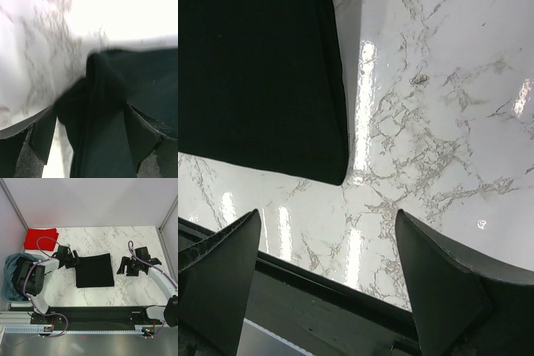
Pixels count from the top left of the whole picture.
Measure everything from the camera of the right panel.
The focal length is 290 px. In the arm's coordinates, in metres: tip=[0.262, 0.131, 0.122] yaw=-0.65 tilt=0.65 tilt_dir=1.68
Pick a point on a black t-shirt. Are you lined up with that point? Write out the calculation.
Black t-shirt: pixel (236, 82)
Where the gripper would land if lowered vertically: (390, 155)
Gap right in the image ~ -0.148 m
Gap up in the image ~ 0.054 m
Image right, in the arm's axes = (cos(yaw), sin(yaw)) = (cos(-0.65), sin(-0.65)) = (0.796, -0.605)
Image up, in the arm's axes = (-sin(yaw), cos(yaw)) = (0.605, 0.796)
Move = gap right * image right + gap up * image up = -0.148 * (0.796, -0.605) + 0.054 * (0.605, 0.796) = (-0.085, 0.133) m
Goal = tip + move = (0.262, 0.131) + (-0.085, 0.133) = (0.177, 0.264) m
Distance to move = sqrt((-0.085)**2 + 0.133**2) = 0.158 m
Lined up (within 0.02 m)? 0.158 >= 0.02, so no
